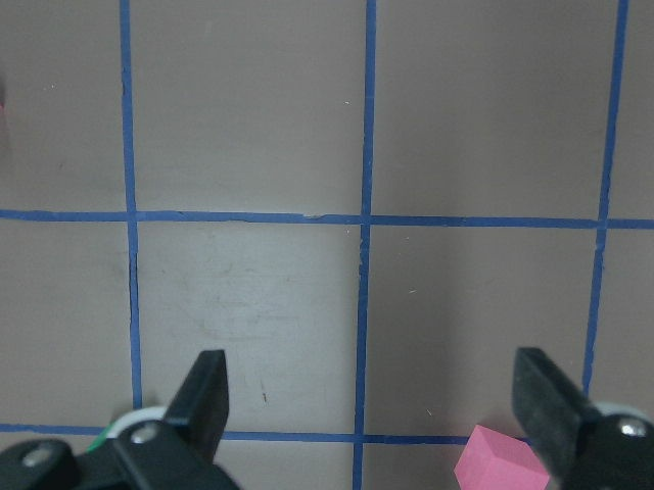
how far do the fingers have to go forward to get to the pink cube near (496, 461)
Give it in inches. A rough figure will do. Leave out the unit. 10
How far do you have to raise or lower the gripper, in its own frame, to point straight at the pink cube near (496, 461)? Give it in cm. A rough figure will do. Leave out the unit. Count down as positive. 22
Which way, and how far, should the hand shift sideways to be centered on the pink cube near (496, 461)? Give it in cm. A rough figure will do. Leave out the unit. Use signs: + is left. -13
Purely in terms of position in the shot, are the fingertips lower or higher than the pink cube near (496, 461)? higher
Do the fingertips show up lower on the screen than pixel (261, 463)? no
